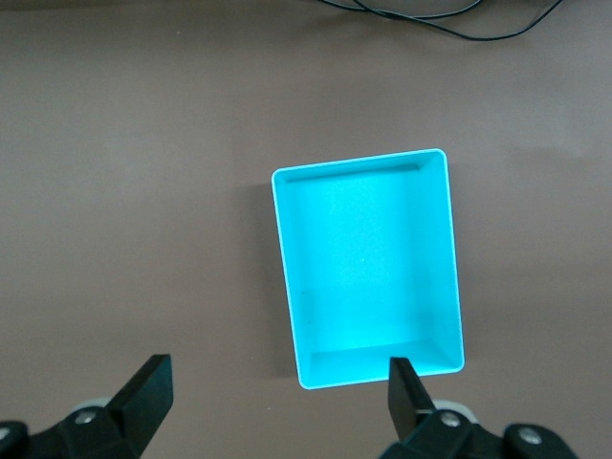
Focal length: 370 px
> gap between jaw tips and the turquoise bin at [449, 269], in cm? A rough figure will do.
41 cm
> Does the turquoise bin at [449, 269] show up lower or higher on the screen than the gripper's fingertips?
higher
